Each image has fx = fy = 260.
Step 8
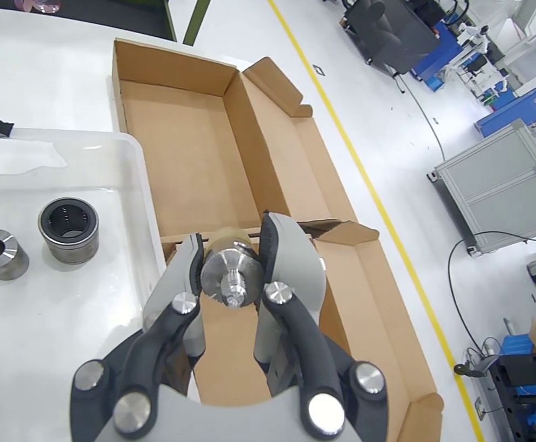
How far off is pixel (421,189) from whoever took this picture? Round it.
2.6 metres

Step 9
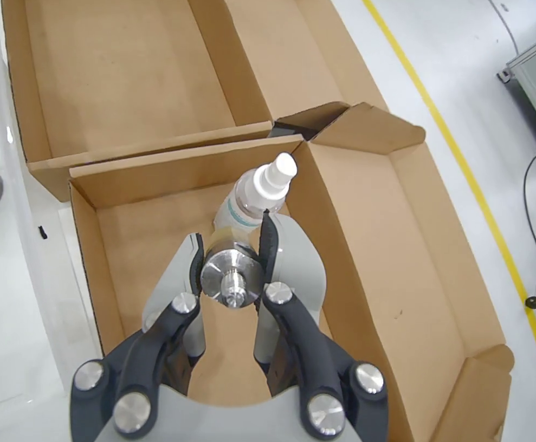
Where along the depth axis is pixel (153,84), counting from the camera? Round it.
0.3 metres

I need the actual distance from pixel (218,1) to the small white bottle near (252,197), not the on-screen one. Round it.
0.3 metres

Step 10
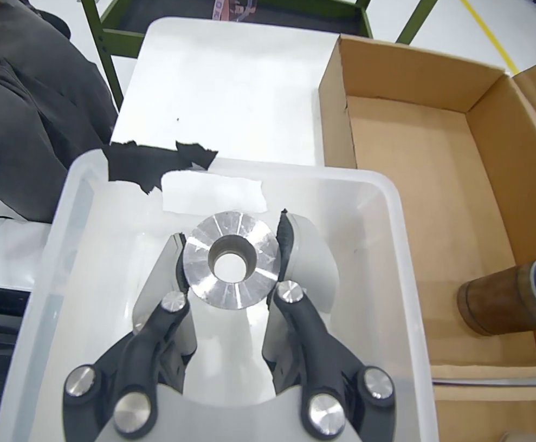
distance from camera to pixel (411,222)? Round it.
0.3 metres

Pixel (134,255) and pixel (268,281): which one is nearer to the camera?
pixel (268,281)

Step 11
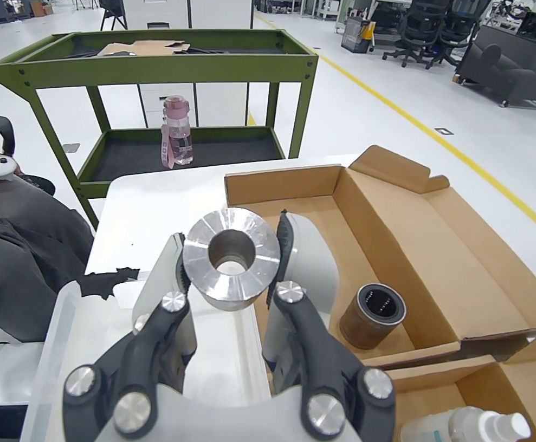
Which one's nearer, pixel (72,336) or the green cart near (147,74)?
pixel (72,336)

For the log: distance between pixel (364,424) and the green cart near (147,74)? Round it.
0.7 metres

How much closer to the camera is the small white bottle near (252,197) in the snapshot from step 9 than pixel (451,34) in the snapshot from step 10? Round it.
1.6 metres

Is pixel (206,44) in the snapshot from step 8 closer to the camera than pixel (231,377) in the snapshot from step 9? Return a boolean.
false

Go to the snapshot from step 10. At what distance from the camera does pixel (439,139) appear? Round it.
0.3 metres

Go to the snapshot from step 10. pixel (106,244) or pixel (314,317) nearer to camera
pixel (314,317)

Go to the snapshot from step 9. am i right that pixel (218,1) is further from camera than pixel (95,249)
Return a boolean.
true

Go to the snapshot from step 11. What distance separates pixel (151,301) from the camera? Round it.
0.1 metres

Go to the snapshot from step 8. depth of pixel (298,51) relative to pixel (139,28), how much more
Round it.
1.6 metres

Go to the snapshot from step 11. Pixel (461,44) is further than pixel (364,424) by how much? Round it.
3.4 metres

